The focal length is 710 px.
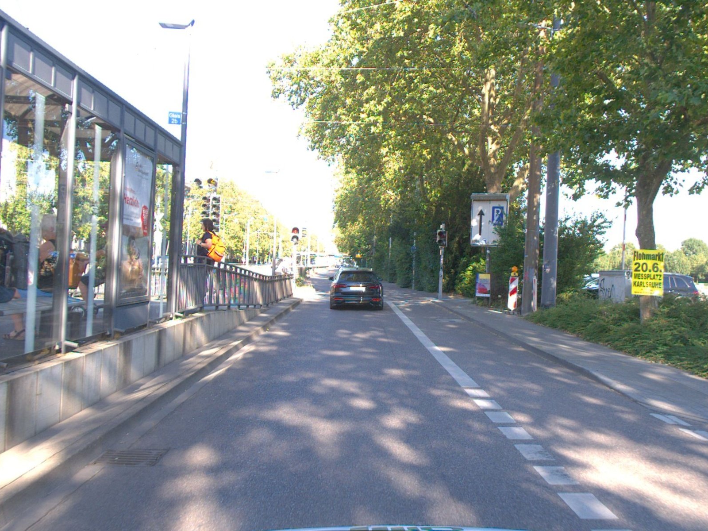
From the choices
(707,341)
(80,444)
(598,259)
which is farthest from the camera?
(598,259)

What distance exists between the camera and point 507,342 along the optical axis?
15.7m

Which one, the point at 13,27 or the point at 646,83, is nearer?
the point at 13,27

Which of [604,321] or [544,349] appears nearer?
[544,349]

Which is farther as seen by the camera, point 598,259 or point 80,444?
point 598,259

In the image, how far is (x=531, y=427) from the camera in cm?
725

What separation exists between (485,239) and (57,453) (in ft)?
79.1

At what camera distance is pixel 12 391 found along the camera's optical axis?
5340mm

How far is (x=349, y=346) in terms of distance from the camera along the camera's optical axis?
14.4 m

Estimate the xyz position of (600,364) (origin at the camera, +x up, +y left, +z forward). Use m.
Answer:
(-1.53, -3.99, 11.51)

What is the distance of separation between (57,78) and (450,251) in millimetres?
36433

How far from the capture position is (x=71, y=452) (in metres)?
5.66

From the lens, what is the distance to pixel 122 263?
8244 millimetres

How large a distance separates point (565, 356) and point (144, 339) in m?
7.27

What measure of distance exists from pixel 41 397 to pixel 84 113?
2714mm

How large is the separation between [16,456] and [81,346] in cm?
216

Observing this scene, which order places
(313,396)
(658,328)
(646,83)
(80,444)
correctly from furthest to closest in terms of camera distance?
(658,328) > (646,83) > (313,396) > (80,444)

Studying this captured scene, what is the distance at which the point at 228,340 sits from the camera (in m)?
14.0

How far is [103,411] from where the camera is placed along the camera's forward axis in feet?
23.4

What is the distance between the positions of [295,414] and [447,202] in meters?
31.7

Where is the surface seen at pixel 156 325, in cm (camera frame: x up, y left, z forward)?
(-84, 289, 1056)

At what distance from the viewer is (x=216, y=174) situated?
30.0m

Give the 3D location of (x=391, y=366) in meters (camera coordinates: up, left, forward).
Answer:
(-1.56, -0.62, 11.62)
